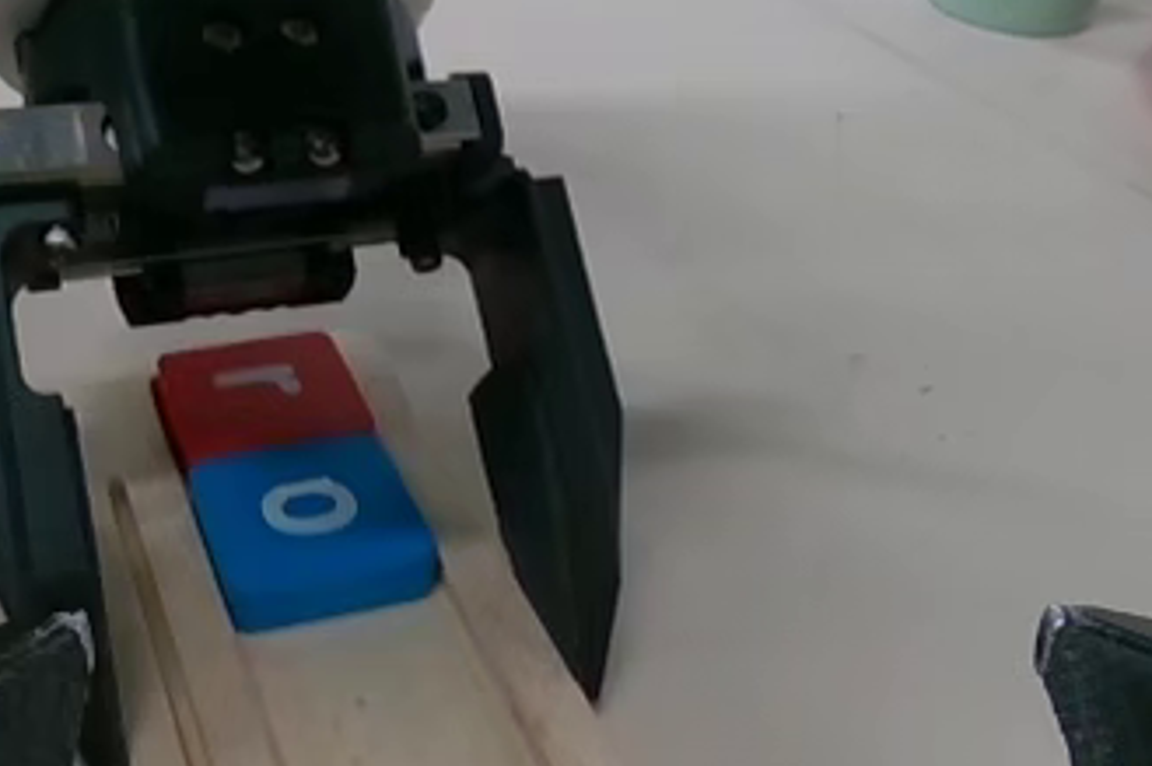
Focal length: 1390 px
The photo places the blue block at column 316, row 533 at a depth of 20.4 cm.
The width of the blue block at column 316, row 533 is 3.1 cm.
